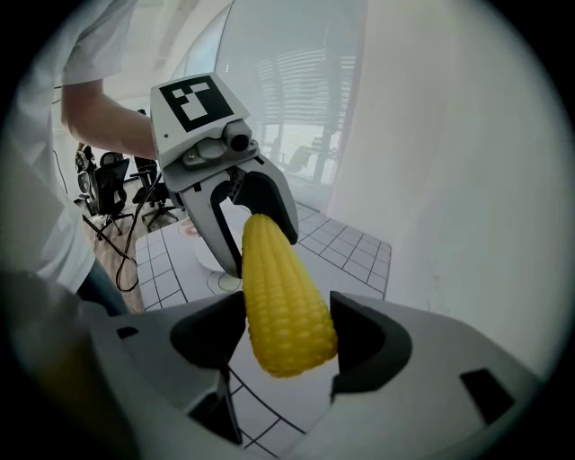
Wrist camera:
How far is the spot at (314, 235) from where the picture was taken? approximately 418 millimetres
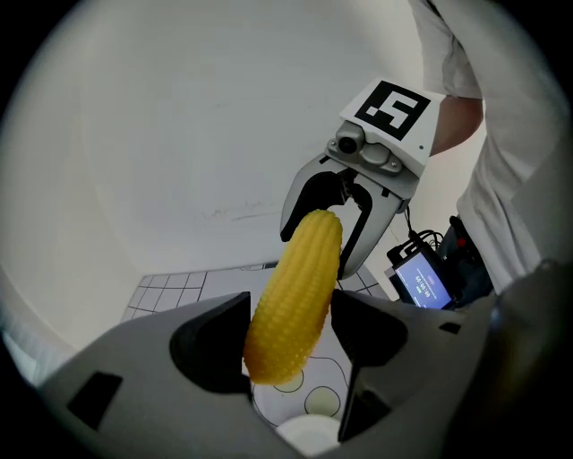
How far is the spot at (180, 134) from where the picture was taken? approximately 161 millimetres
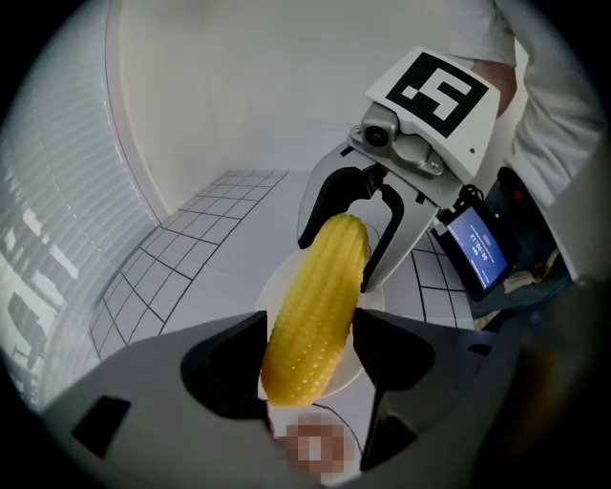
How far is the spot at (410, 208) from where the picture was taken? approximately 90 millimetres
